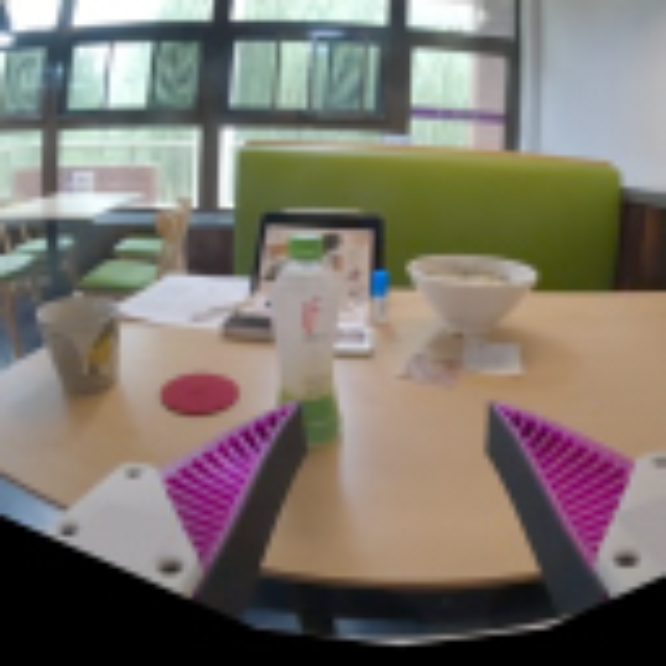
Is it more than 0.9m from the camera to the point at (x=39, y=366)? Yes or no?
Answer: No.
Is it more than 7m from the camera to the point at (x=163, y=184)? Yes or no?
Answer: No.
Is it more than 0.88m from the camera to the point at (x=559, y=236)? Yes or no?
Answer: Yes.
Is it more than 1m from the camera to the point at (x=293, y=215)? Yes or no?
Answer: No.
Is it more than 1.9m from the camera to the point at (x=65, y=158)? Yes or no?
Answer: Yes.
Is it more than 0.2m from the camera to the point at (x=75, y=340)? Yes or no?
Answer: Yes.
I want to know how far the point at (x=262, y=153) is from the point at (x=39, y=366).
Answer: 1.07m.
